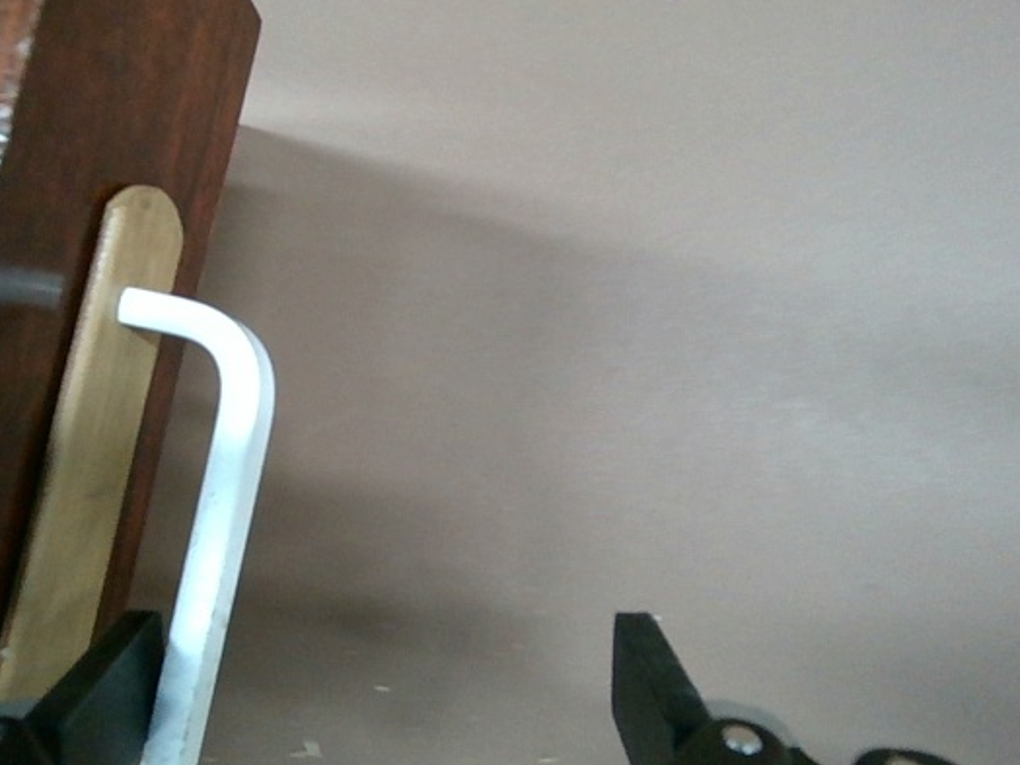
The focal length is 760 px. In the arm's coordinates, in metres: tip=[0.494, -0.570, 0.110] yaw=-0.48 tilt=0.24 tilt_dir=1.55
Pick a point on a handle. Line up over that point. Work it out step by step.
Handle: pixel (209, 536)
Spot straight below the gripper: (447, 573)
Offset right in the image ~ -0.030 m
Offset up in the image ~ 0.027 m
Image right, in the arm's axes = (cos(yaw), sin(yaw)) = (cos(-0.48), sin(-0.48)) = (0.887, -0.462)
Image up, in the arm's axes = (-sin(yaw), cos(yaw)) = (0.462, 0.887)
Move = offset right * image right + offset up * image up = -0.030 * (0.887, -0.462) + 0.027 * (0.462, 0.887) = (-0.014, 0.038) m
Goal = tip + move = (0.494, -0.570) + (-0.014, 0.038) = (0.480, -0.532) m
Length of the move = sqrt((-0.014)**2 + 0.038**2) = 0.040 m
Lined up before moving (within 0.02 m)? 0.040 >= 0.02, so no
